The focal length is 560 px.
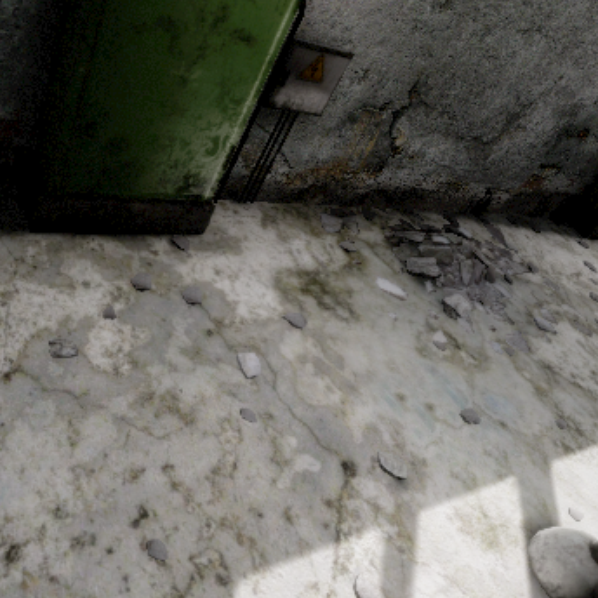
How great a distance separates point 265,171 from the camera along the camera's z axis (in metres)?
5.10

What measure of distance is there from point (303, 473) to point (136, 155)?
2.32 metres

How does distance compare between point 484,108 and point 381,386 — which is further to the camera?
point 484,108

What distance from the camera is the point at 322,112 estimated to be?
190 inches

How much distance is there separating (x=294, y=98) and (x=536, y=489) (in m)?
3.40

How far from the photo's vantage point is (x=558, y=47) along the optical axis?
19.2 ft

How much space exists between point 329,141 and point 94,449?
3547mm

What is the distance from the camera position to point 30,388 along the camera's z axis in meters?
2.90

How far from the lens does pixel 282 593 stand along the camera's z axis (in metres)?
2.88

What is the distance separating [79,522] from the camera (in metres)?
2.59

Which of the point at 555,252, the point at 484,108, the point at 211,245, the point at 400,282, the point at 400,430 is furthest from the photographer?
the point at 555,252

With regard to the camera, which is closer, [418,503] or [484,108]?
[418,503]

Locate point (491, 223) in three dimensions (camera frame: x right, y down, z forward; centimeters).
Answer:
(239, -102, 761)

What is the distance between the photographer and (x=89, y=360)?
3210 millimetres

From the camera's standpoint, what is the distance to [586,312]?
22.7 ft

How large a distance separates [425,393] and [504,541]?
1066 millimetres

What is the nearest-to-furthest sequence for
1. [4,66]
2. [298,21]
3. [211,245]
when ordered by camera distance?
[4,66] < [298,21] < [211,245]

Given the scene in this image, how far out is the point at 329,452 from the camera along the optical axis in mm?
3641

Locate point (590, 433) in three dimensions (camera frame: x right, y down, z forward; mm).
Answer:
(2320, 1067, 5160)

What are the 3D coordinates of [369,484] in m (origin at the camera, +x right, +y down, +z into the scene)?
(0.39, 1.11, 3.63)

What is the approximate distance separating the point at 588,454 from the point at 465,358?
43.8 inches

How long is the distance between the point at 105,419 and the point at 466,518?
2333 millimetres

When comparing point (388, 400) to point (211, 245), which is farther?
point (211, 245)
